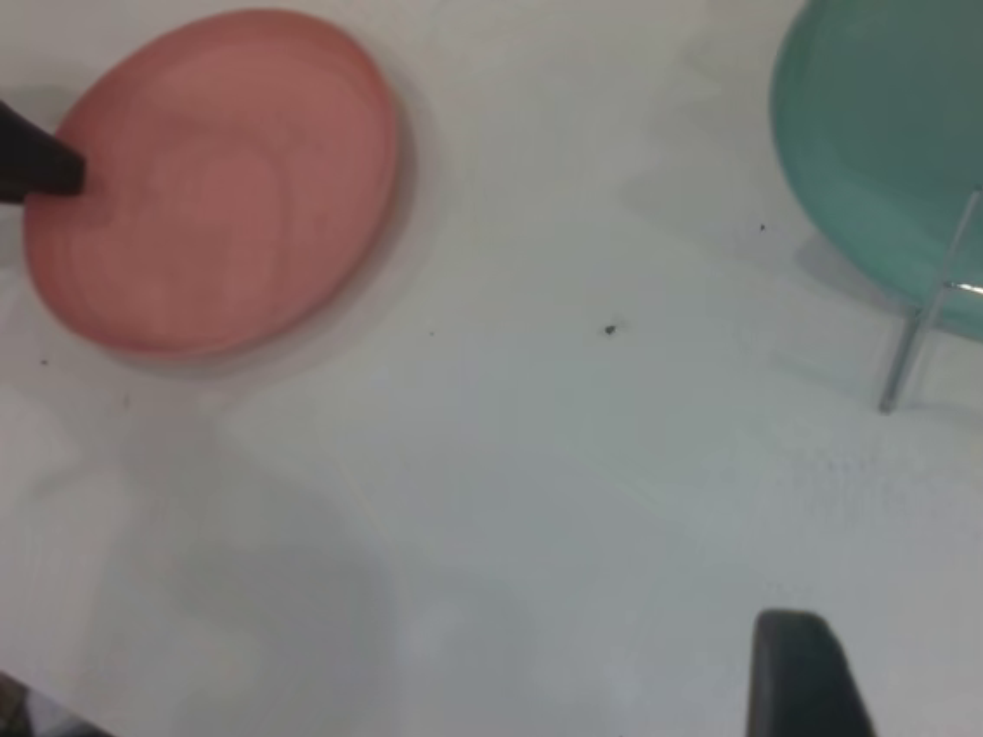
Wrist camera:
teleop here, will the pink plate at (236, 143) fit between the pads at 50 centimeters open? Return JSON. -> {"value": true}
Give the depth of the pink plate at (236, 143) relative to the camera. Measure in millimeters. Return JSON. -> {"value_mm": 546}
